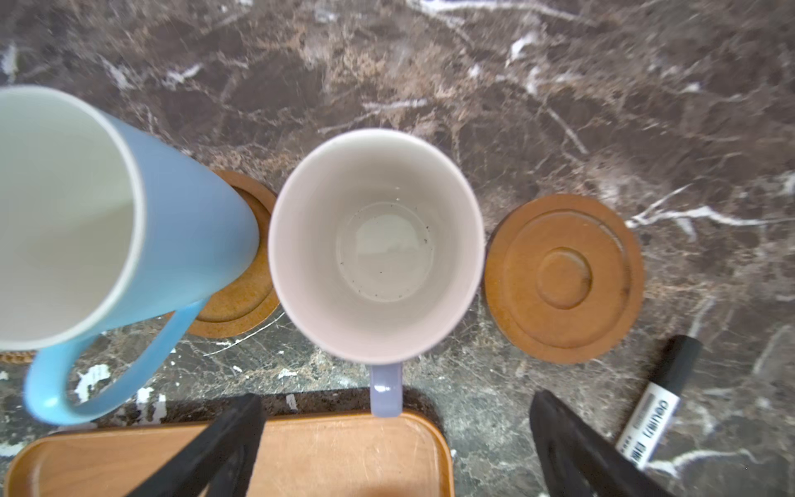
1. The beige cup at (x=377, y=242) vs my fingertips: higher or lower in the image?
Higher.
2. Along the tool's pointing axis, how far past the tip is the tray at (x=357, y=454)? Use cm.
5.4 centimeters.
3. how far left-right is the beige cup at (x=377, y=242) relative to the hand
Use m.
0.013 meters to the left.
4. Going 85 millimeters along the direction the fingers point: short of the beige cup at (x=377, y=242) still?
Yes.
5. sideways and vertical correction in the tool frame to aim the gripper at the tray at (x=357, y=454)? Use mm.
27 millimeters to the left, then 123 millimeters down.
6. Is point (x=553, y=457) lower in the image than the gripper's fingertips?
Yes.
